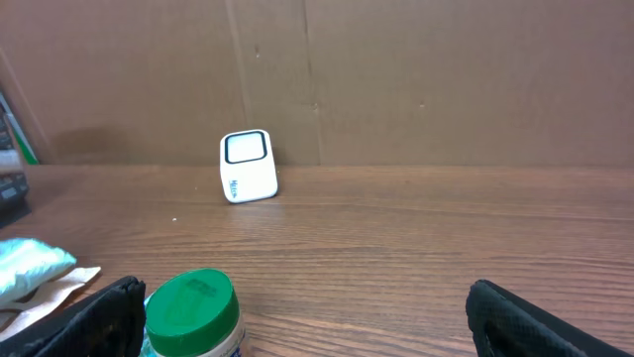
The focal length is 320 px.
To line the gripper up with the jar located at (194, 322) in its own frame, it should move 3.3 in to the left and 4.4 in down.
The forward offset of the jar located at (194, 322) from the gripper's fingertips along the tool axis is 3.4 in.
